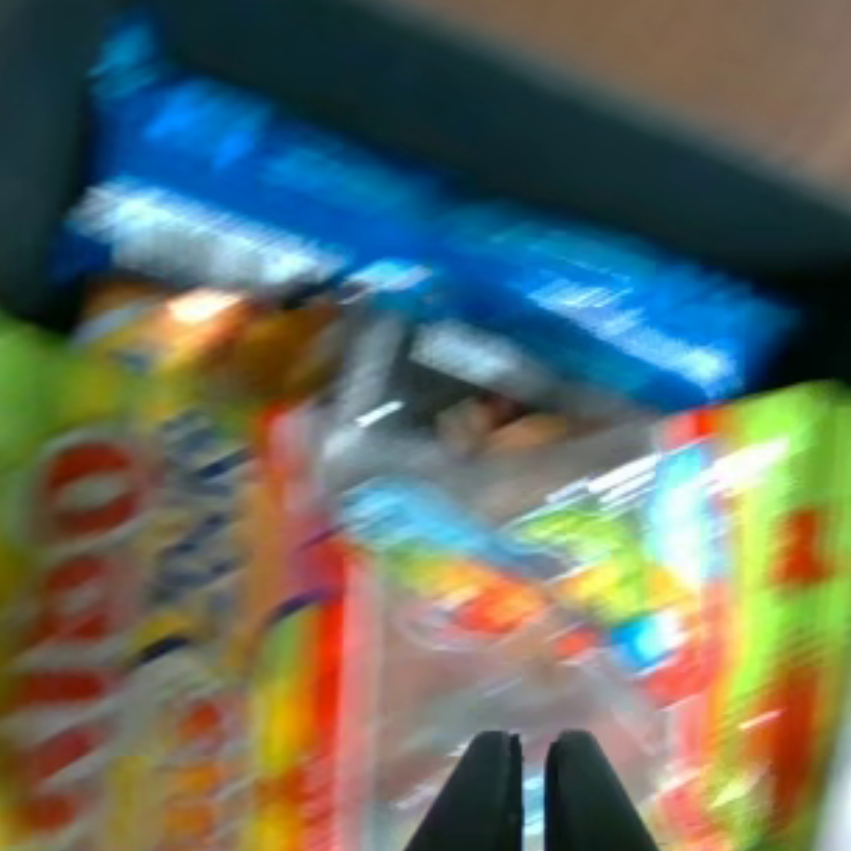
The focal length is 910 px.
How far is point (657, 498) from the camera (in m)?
0.178
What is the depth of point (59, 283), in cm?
19.4
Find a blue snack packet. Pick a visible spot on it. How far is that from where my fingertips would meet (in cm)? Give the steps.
Where the fingertips would meet: at (518, 777), depth ≈ 9.5 cm
Blue snack packet: at (232, 199), depth ≈ 18.9 cm
Forward = object depth - fingertip depth = 18.9 - 9.5 = 9.4 cm
Right of the fingertips ≈ -6.1 cm
Down from the fingertips ≈ -8.7 cm
Straight-line distance = √(forward² + right² + down²) = √(9.4² + (-6.1)² + (-8.7)²) = 14.2 cm
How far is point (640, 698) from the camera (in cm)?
17.0
